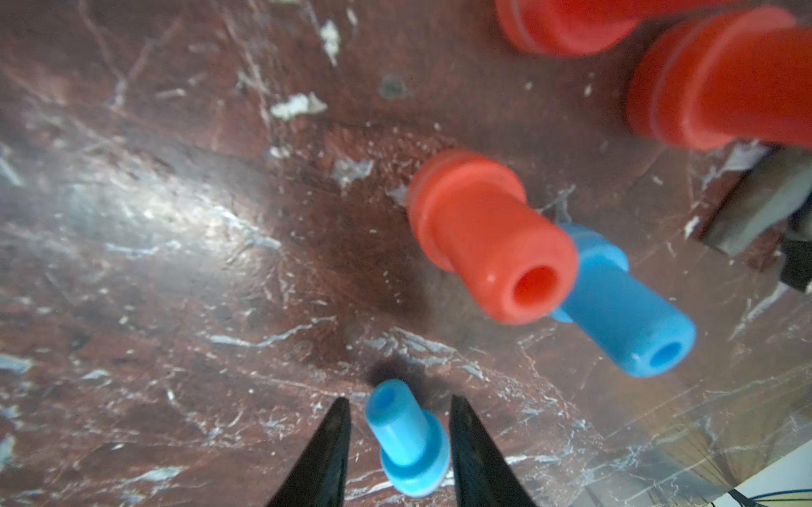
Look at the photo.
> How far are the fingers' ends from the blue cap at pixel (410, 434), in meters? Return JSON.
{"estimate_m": 0.01}
